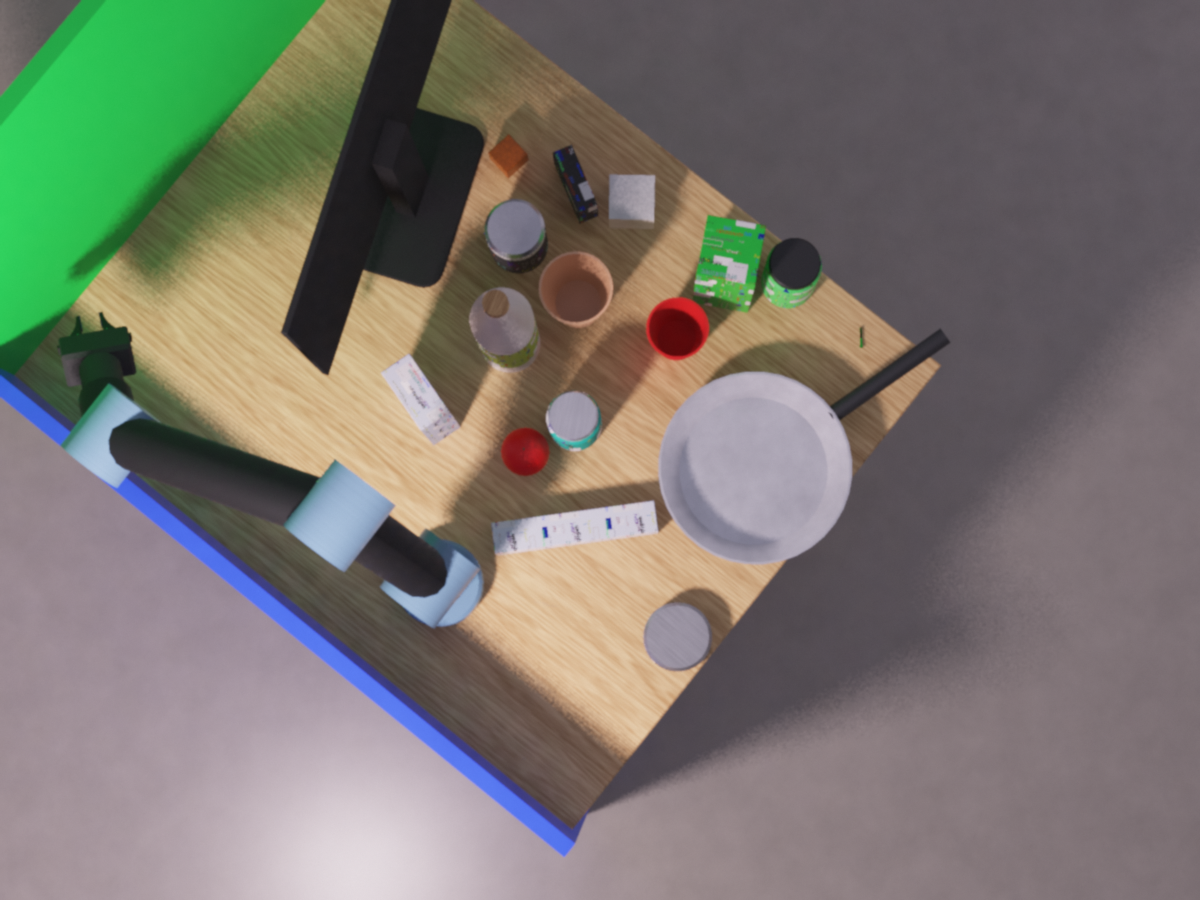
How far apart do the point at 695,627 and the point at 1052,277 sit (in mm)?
1076

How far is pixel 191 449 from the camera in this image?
246.9cm

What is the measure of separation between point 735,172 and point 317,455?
3.335 ft

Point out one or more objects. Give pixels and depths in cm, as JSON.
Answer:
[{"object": "jar", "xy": [791, 273], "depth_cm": 271.6}, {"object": "pan", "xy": [765, 460], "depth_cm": 282.2}]

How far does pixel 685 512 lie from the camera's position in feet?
9.195

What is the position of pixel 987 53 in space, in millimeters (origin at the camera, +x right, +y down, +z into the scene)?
(614, -629, 3564)

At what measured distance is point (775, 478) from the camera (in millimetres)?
2820

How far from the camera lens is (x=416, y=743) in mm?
3466

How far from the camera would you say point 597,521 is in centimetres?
277.9

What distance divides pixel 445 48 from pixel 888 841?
1398 mm

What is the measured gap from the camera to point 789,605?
11.410 feet

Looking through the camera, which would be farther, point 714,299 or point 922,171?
point 922,171

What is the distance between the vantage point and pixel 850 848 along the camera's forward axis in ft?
11.278

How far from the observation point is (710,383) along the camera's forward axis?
2792 mm

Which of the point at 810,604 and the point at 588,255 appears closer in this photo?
the point at 588,255

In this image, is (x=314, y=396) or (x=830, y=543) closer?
(x=314, y=396)

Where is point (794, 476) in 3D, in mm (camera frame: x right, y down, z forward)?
(244, 33, 2819)

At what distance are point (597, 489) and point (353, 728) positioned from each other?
838mm
